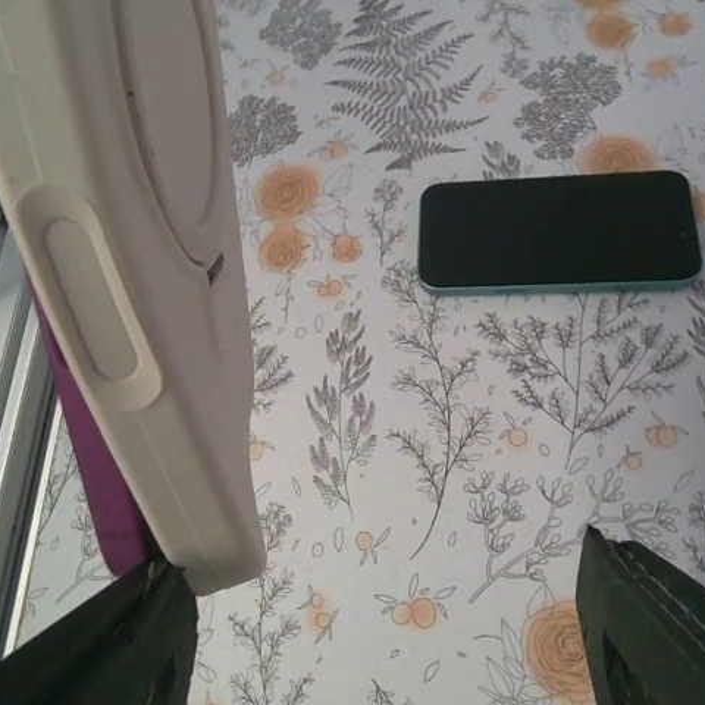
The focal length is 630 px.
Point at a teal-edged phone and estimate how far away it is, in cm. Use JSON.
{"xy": [558, 234], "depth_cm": 34.0}
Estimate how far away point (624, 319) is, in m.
0.33
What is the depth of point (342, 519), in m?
0.31
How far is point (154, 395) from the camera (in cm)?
7.6
